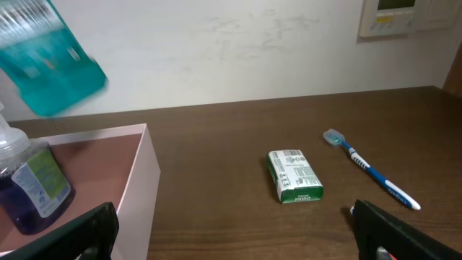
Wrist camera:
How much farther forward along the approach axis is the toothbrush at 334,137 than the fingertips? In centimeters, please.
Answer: 30.6 cm
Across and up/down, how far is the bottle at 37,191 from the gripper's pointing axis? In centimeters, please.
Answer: left: 24.0 cm / down: 12.0 cm
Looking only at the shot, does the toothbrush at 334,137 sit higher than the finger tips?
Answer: yes
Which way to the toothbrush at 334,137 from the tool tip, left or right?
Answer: right
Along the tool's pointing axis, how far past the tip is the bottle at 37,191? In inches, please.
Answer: 6.2 in
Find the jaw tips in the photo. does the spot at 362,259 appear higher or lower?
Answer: lower
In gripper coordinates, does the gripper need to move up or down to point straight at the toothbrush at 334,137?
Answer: down
